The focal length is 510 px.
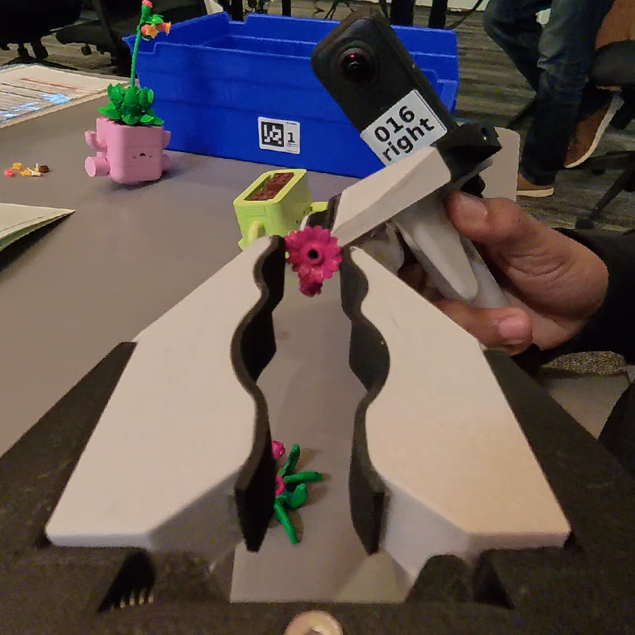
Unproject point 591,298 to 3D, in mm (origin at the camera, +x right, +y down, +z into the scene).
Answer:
(142, -11, 262)

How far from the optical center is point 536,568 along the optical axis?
0.203ft

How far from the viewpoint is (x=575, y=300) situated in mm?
257

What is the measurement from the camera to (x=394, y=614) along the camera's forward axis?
54 mm

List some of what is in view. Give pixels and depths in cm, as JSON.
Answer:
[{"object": "blue bin", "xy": [240, 82], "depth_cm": 44.0}, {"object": "tall plant", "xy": [127, 142], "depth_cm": 41.0}, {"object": "lime-green pot", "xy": [273, 201], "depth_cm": 32.6}, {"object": "pink flower", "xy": [311, 257], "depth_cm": 13.8}]

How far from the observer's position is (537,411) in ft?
0.268

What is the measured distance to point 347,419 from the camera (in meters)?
0.246

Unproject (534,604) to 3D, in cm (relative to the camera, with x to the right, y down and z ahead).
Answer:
(2.4, 3.2, 5.8)

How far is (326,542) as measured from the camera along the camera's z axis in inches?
7.82

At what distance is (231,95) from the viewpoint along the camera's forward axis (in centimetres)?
45.1

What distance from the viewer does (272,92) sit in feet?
1.438
